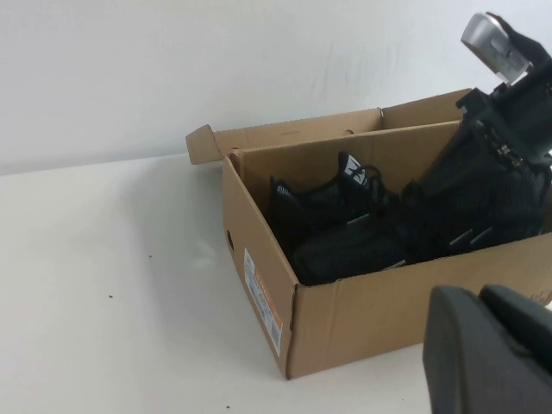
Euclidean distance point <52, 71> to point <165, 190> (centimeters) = 21
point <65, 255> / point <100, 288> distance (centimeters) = 7
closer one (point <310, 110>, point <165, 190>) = point <165, 190>
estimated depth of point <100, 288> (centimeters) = 58
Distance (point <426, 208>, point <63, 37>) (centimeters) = 49
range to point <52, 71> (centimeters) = 68
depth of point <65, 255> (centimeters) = 61
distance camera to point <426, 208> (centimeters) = 53
